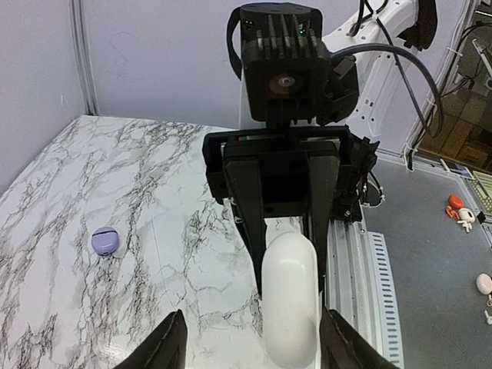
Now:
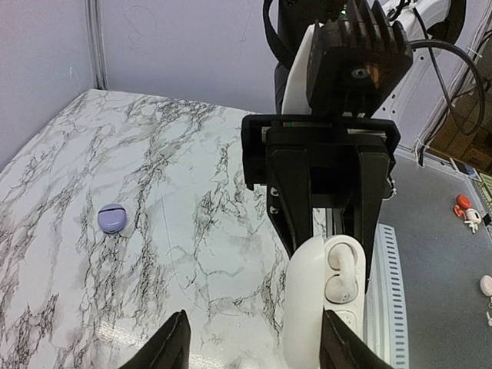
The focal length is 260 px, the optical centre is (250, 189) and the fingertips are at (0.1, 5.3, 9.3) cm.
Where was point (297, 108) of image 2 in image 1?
[252, 123]
